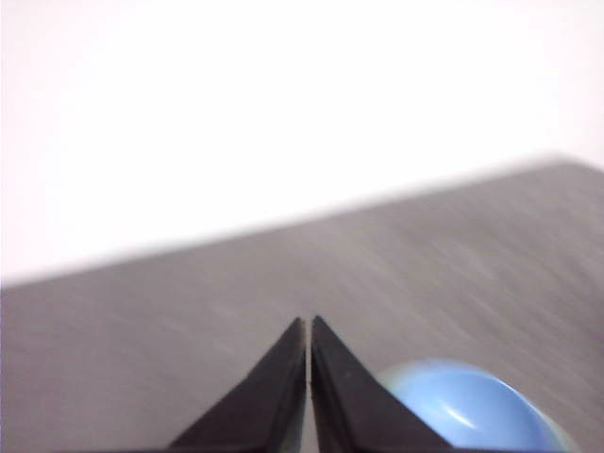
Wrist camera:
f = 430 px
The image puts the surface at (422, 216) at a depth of eighty-five centimetres.
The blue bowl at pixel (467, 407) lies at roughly forty-three centimetres from the camera.
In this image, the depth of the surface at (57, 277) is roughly sixty-seven centimetres.
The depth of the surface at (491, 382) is forty-two centimetres.
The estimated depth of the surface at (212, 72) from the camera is sixty-four centimetres.
